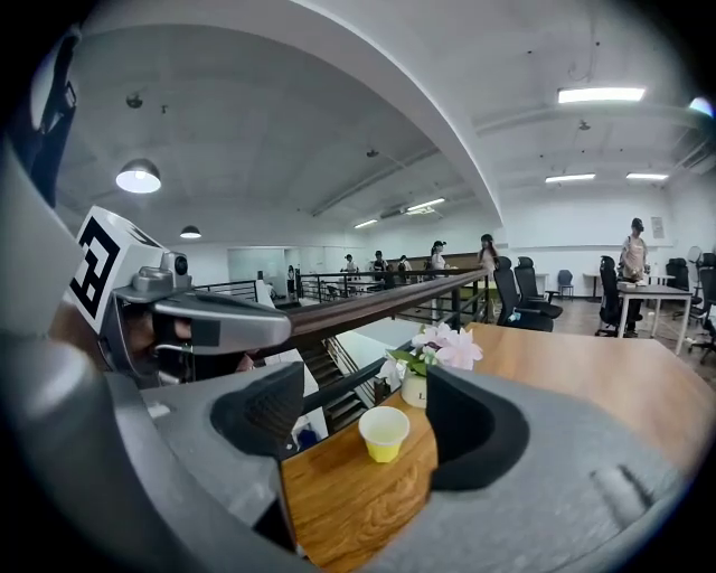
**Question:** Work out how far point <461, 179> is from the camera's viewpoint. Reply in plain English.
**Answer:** 3.68 m or so.

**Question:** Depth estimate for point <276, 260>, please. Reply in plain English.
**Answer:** Close to 5.55 m.

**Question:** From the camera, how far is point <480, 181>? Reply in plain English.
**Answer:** That's 1.80 m.

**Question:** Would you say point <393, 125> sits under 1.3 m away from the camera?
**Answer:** No.

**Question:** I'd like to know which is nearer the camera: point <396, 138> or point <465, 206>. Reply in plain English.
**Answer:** Should be point <396, 138>.

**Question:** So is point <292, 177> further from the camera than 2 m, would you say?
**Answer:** Yes.

